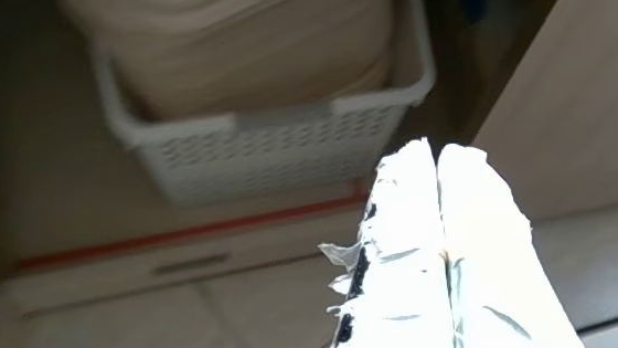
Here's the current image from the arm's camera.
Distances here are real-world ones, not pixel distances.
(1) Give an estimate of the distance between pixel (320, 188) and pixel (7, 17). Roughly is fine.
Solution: Approx. 38 cm
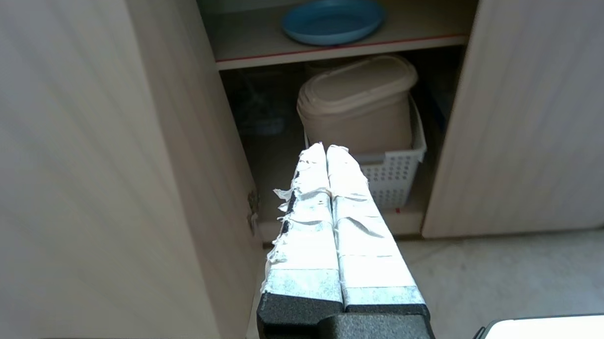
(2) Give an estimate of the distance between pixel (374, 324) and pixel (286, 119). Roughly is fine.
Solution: Approx. 109 cm
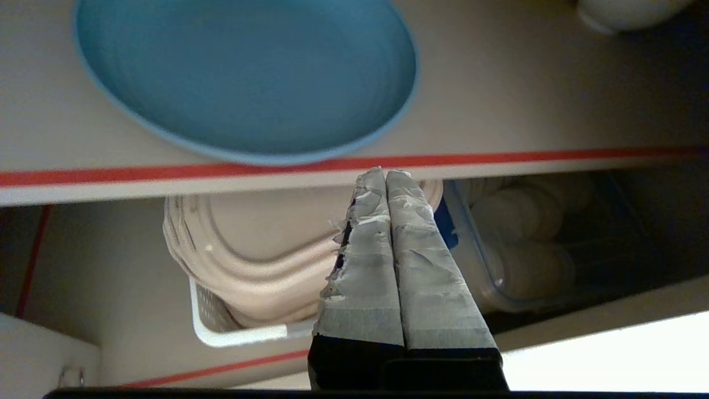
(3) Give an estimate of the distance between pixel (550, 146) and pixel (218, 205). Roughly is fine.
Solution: Approx. 27 cm
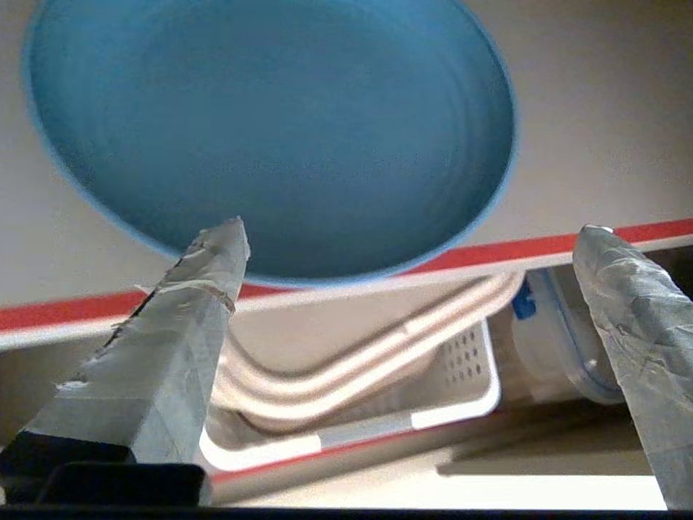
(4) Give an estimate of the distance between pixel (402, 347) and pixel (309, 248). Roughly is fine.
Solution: Approx. 13 cm
